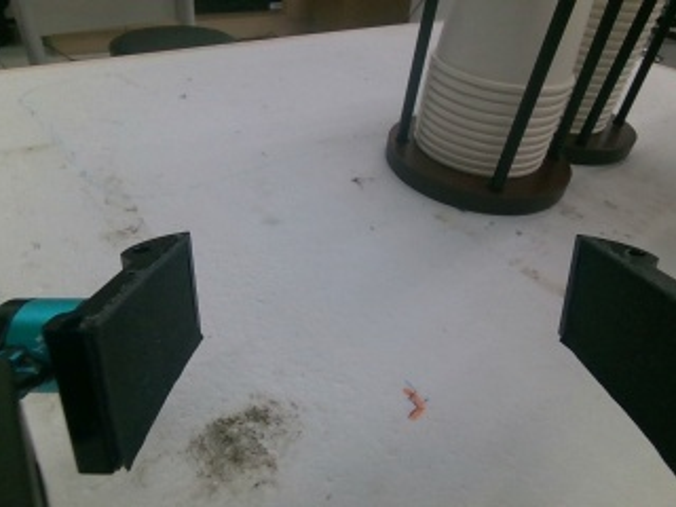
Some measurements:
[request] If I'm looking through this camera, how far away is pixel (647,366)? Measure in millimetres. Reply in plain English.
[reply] The distance between the lens and pixel (647,366) is 72 mm.
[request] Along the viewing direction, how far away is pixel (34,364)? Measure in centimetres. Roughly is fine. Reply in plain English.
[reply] Pixel (34,364) is at a depth of 6 cm.
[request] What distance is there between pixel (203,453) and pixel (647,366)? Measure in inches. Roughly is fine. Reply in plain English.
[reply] The Euclidean distance from pixel (203,453) to pixel (647,366) measures 4 in.
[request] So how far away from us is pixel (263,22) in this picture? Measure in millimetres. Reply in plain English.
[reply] The camera sees pixel (263,22) at a depth of 2487 mm.
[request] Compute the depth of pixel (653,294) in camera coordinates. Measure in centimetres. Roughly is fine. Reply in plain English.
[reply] Measured from the camera, pixel (653,294) is 7 cm away.
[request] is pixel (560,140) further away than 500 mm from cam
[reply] no
